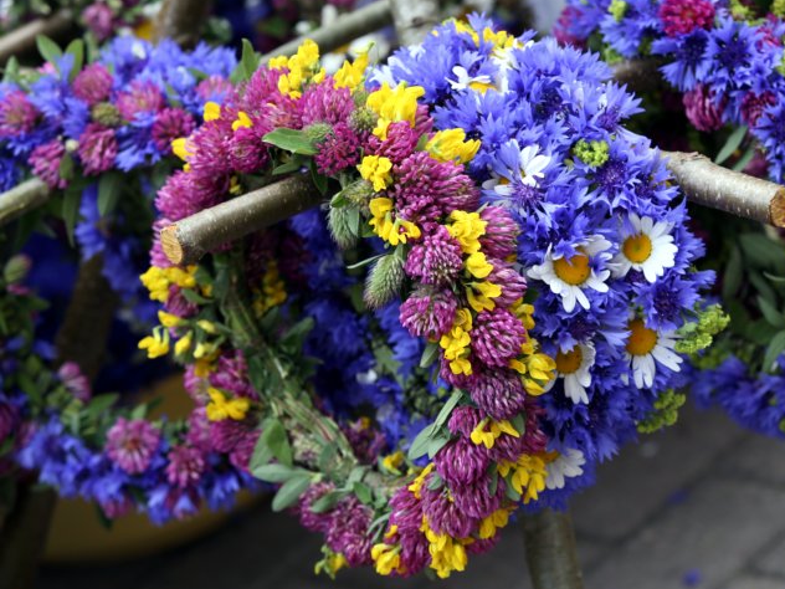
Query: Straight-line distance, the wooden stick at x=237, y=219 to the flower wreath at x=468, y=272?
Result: 10.8 cm
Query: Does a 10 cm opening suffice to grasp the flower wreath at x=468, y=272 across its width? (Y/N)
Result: N
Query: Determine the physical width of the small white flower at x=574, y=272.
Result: 3.0 cm
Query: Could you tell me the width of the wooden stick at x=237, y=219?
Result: 1.6 cm
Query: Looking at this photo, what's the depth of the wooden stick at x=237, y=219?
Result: 83.6 cm
